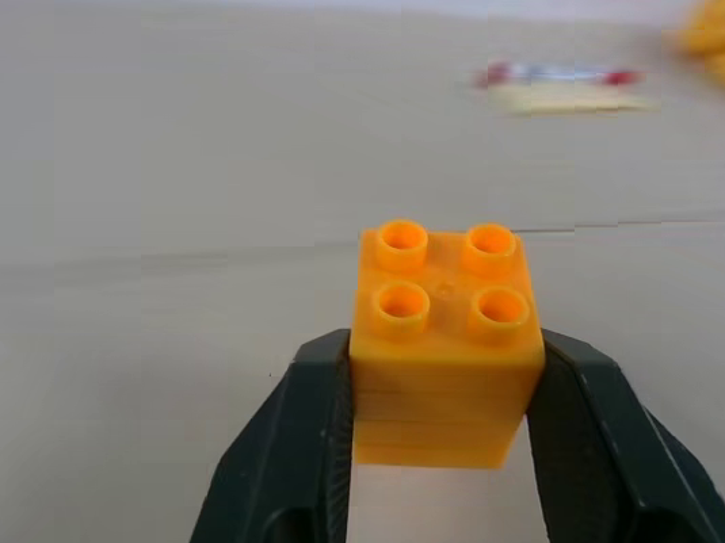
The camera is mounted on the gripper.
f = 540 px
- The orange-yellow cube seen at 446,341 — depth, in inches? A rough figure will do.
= 3
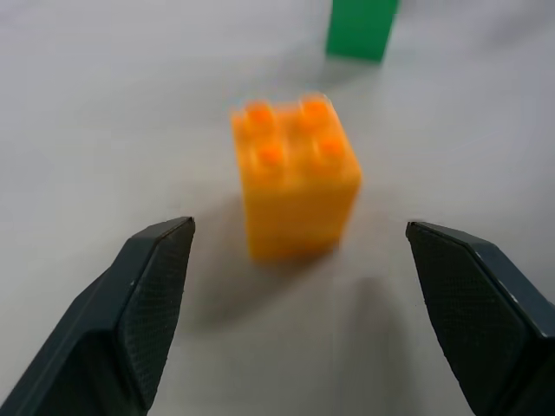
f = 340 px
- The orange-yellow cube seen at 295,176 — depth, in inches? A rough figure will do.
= 4
